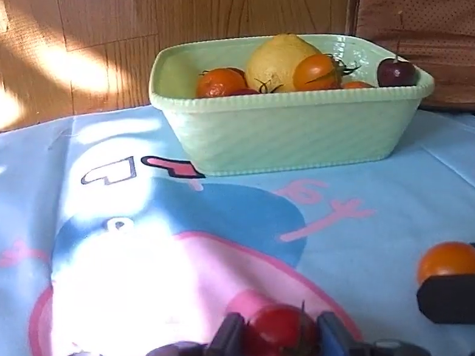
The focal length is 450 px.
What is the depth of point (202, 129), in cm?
23.7
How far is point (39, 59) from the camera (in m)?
0.353
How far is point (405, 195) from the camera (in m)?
0.248
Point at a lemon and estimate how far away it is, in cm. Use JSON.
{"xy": [281, 62], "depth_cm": 30.2}
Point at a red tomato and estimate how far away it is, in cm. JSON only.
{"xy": [276, 336], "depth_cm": 14.0}
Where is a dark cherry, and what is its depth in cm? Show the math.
Location: (396, 71)
Edge pixels: (376, 72), (418, 72)
Size in the image = 418 − 376 = 42 px
Physical size ≈ 2.7 cm
Depth = focal length × physical size ÷ size in the image = 450 × 2.7 ÷ 42 = 28.9 cm
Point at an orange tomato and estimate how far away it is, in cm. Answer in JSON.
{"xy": [452, 260], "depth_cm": 16.9}
